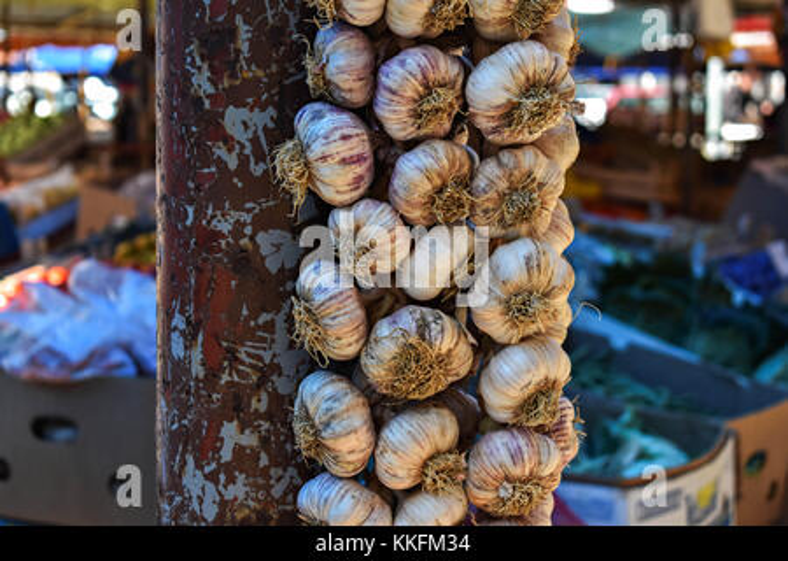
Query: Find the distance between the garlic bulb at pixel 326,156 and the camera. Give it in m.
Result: Around 0.736 meters.
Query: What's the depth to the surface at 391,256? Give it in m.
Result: Around 0.744 meters.
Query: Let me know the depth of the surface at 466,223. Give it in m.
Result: Around 0.772 meters.
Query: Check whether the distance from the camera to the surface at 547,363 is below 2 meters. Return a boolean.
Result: True
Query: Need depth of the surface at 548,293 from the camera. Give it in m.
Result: Around 0.758 meters.
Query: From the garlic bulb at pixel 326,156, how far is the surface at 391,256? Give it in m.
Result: Around 0.062 meters.
